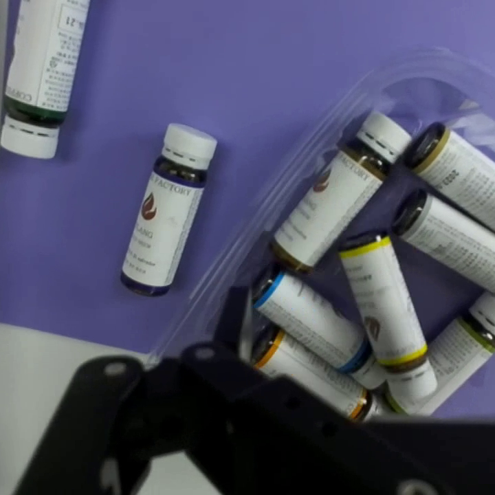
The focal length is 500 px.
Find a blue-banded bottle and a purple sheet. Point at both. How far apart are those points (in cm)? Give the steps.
Blue-banded bottle: pixel (164, 213), depth ≈ 22.2 cm
Purple sheet: pixel (127, 42), depth ≈ 22.2 cm
Offset across the image ≈ 7.7 cm
Depth offset = 22.2 - 22.2 = 0.0 cm
Straight-line distance = √(offset across the image² + depth offset²) = √(7.7² + 0.0²) = 7.7 cm
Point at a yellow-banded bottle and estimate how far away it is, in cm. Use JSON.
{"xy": [384, 303], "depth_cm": 21.9}
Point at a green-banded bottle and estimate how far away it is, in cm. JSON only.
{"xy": [41, 61], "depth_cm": 20.3}
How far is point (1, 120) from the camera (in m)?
0.233
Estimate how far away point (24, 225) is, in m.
0.247
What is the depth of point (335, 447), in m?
0.081
